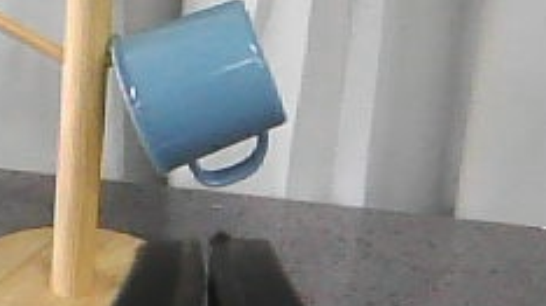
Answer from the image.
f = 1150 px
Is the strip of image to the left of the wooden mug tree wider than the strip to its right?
No.
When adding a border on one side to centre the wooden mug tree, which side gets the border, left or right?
Left.
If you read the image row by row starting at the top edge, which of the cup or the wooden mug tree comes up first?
The cup.
